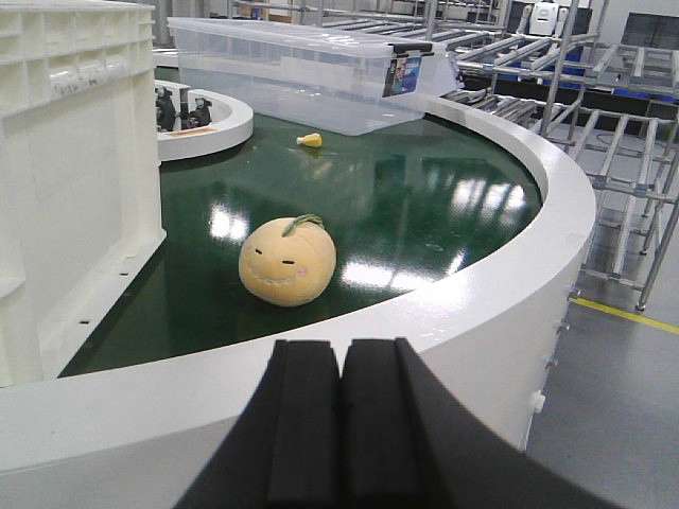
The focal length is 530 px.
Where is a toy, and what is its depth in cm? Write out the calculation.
Position in the image: (289, 257)
Endpoints: (239, 260), (335, 260)
Size in the image = 335 - 239 = 96 px
Actual size ≈ 8.1 cm
Depth = focal length * actual size / size in the image = 530 * 8.1 / 96 = 44.7 cm
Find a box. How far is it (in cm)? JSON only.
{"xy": [343, 82], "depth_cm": 106.5}
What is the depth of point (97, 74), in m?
0.366
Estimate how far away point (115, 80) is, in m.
0.404
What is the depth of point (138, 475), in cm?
26.3
